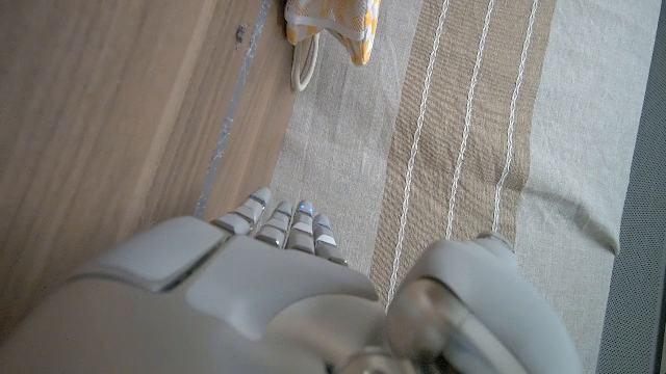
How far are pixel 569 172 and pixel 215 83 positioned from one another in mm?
738

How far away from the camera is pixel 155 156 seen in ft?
0.488

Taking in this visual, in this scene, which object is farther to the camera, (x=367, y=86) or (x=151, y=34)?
(x=367, y=86)

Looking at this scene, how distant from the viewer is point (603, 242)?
0.546 metres

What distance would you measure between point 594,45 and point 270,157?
826 millimetres

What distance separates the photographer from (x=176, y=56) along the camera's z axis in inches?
5.63

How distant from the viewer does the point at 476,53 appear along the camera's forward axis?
21.44 inches

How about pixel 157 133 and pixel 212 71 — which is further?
pixel 212 71

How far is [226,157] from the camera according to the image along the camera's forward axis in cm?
25.1

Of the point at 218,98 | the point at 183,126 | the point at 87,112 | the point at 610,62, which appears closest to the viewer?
the point at 87,112

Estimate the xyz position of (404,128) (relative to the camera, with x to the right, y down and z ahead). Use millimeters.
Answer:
(150, -139, 521)

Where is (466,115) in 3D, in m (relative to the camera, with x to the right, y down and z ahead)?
(0.297, -0.168, 0.531)

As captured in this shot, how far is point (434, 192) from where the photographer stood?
20.55 inches

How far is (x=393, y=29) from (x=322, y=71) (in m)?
0.191

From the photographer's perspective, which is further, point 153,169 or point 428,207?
point 428,207

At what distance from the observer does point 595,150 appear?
56.0 cm

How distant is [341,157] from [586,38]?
67.1 centimetres

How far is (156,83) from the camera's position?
13.4 centimetres

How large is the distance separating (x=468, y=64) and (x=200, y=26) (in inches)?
22.95

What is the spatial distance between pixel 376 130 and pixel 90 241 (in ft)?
1.574

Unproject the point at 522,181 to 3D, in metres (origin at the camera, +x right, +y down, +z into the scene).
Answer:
(0.425, -0.029, 0.531)

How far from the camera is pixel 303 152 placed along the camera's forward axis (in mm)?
503

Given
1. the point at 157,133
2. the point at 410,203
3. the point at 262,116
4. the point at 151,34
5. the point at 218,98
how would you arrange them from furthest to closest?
the point at 410,203 > the point at 262,116 > the point at 218,98 > the point at 157,133 > the point at 151,34
